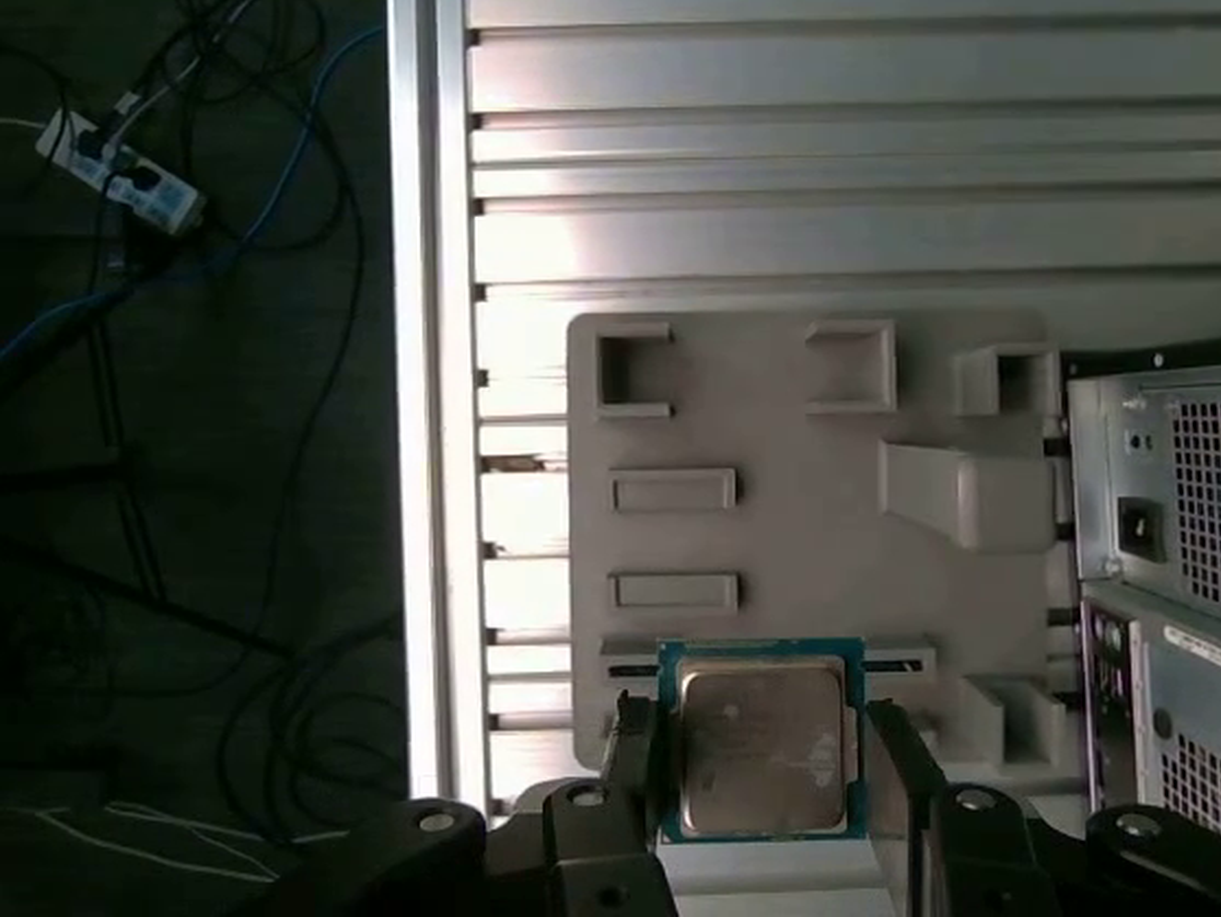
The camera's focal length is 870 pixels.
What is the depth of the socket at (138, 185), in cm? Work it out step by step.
Real size ≈ 23.6 cm
Endpoints: (47, 128), (197, 222)
Size in the image = √((197 - 47)² + (222 - 128)²) = 177 px
Depth = focal length · real size / size in the image = 870 · 23.6 / 177 = 116.0 cm
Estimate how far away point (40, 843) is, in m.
1.22
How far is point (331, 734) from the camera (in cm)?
122.4
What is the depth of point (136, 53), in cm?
121.8
